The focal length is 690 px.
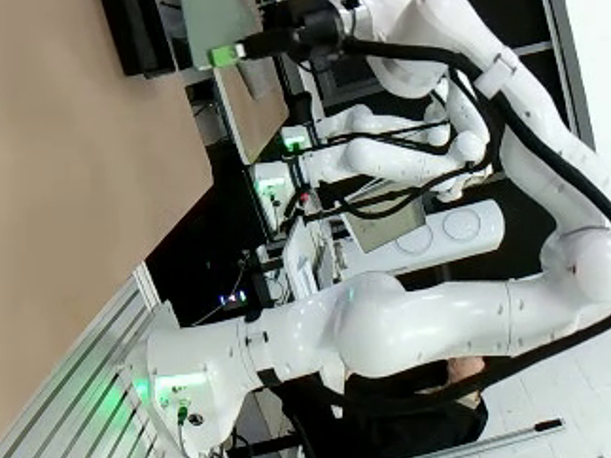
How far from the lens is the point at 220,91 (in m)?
1.883

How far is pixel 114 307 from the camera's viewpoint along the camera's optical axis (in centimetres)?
92.0

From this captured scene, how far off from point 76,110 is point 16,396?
0.330m

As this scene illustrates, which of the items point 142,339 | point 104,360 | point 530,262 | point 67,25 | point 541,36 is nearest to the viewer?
point 67,25

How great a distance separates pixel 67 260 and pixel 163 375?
1.358 feet

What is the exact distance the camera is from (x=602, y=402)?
143.87 inches

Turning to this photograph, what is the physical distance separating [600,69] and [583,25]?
329mm

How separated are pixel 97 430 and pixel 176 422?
18.0 centimetres

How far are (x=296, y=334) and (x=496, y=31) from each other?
4161 millimetres

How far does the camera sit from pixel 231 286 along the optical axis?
2.593 m

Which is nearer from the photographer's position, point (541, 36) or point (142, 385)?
point (142, 385)

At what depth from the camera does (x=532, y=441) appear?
140.83 inches

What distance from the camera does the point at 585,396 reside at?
12.378ft

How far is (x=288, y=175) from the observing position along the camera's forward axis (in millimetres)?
2122

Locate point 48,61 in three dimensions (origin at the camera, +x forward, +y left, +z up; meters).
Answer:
(0.627, 0.252, 0.165)

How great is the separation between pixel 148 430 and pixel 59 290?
0.429 meters

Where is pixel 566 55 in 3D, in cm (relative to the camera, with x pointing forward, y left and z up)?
(444.7, -178.6, 124.2)

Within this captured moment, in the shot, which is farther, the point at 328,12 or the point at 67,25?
the point at 328,12

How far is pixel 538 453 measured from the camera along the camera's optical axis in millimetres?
3467

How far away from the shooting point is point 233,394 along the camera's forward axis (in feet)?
3.250

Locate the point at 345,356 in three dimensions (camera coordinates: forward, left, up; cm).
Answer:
(94.4, -5.4, -17.8)

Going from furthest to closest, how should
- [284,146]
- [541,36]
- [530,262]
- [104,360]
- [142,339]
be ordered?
[530,262], [541,36], [284,146], [142,339], [104,360]

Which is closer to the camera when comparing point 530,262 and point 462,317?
point 462,317
